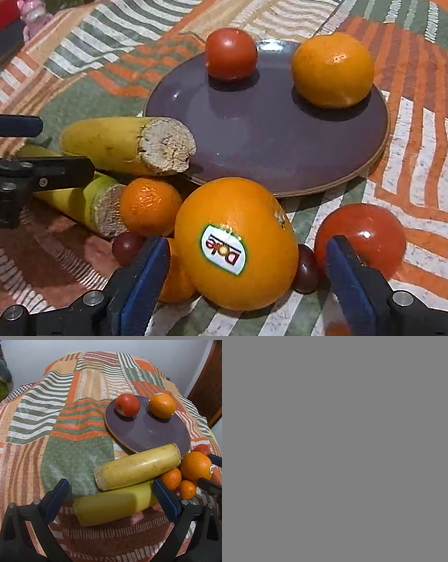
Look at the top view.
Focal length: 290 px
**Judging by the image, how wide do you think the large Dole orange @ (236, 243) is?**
4.8 cm

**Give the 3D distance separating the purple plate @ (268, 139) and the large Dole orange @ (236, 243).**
12.0 cm

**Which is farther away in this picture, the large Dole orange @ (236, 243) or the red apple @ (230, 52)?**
the red apple

